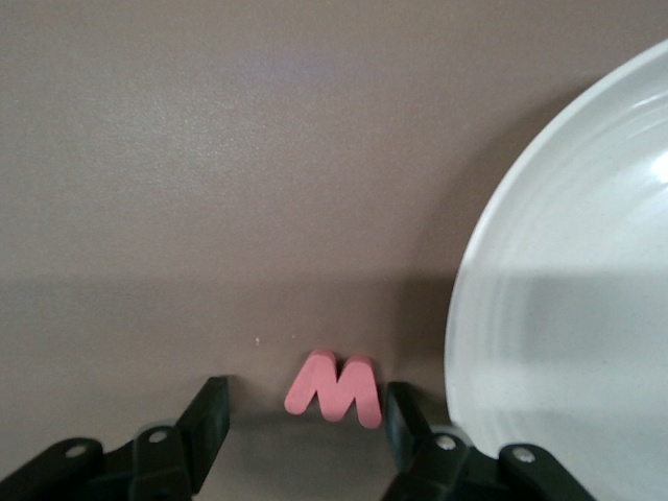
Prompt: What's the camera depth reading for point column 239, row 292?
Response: 15.2 centimetres from the camera.

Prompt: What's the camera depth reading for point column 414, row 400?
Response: 13.5 centimetres from the camera.

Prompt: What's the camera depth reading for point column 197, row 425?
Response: 12.3 centimetres from the camera.

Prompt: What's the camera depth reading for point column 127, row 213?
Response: 15.3 centimetres from the camera.

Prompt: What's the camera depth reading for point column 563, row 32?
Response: 13.7 centimetres from the camera.

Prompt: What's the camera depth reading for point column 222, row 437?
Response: 14.9 centimetres from the camera.

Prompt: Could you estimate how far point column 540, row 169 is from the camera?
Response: It's roughly 12.3 centimetres from the lens.

